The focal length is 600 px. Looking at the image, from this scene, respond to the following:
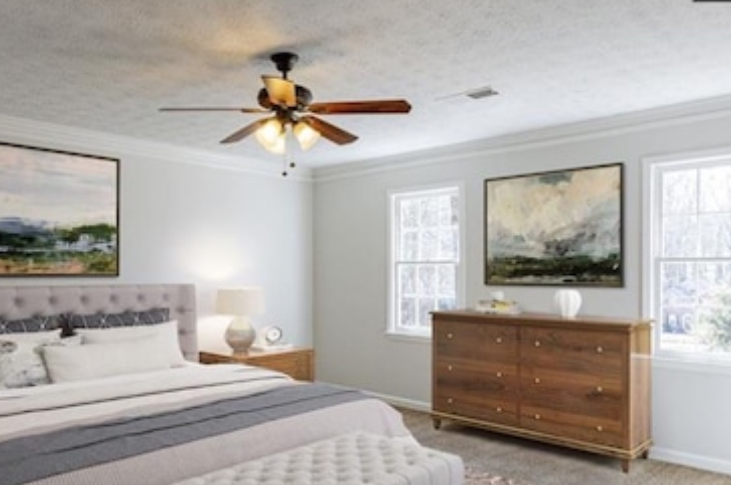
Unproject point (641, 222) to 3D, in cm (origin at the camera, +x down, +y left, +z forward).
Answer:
(-13, -204, 498)

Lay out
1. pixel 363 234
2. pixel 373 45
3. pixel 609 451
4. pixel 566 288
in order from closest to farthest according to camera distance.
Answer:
pixel 373 45
pixel 609 451
pixel 566 288
pixel 363 234

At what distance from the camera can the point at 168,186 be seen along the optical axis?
5.39m

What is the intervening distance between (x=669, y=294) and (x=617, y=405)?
1.01m

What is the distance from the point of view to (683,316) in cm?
487

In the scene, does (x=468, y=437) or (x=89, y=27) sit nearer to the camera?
(x=89, y=27)

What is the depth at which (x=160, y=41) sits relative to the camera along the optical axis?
302 centimetres

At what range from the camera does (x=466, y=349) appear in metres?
5.18

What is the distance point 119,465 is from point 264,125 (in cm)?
196

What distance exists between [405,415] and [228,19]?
13.7ft

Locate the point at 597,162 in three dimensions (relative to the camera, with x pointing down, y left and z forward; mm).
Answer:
(-626, -1795, 5200)

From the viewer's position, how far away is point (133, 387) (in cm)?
349

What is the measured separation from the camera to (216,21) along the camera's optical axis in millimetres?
2836

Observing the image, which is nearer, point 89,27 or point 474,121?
point 89,27

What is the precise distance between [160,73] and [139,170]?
6.17ft

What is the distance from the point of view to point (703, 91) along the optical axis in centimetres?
450

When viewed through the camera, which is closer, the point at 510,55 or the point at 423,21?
the point at 423,21

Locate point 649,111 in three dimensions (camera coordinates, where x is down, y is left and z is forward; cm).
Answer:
(-95, -205, 492)

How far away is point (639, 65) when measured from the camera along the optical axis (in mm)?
3863

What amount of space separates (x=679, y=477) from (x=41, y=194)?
5.11 m

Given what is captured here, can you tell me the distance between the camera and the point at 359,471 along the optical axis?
261cm

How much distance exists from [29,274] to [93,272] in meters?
0.54

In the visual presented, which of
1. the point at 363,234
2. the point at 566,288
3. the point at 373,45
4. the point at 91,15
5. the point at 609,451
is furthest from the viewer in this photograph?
the point at 363,234
